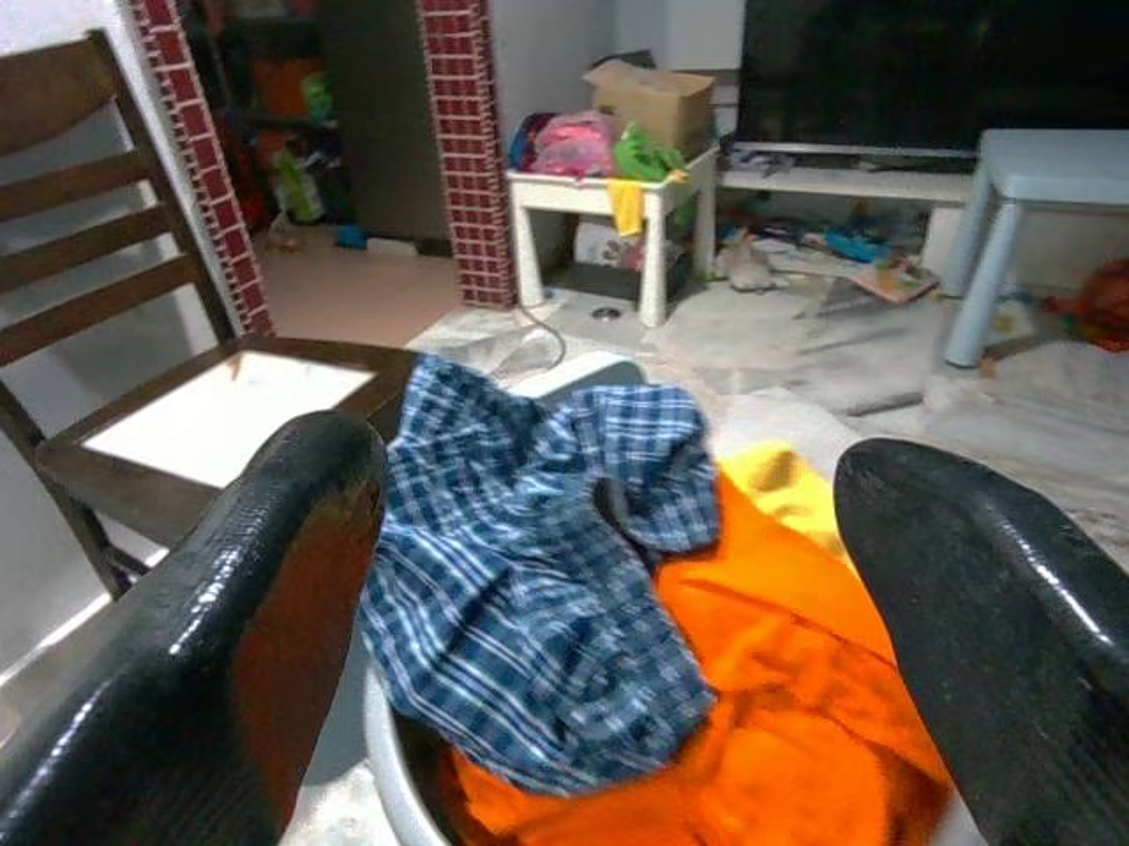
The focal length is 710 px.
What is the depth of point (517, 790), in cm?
36.8
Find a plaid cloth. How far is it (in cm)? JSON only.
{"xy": [519, 635], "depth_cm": 36.8}
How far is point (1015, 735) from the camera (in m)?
0.065
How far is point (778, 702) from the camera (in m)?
0.378
